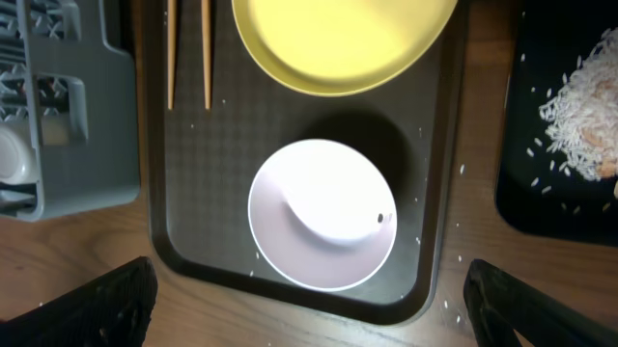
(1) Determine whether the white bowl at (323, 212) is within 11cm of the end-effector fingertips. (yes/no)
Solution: No
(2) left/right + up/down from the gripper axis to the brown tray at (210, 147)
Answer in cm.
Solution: 10.0cm left; 4.0cm down
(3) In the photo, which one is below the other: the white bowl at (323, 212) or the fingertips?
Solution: The fingertips
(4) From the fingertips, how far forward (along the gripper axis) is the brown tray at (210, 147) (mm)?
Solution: 231mm
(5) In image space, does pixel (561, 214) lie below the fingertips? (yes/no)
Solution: No
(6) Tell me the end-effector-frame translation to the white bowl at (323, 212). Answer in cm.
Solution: 1.4cm right; 8.2cm down; 17.5cm forward
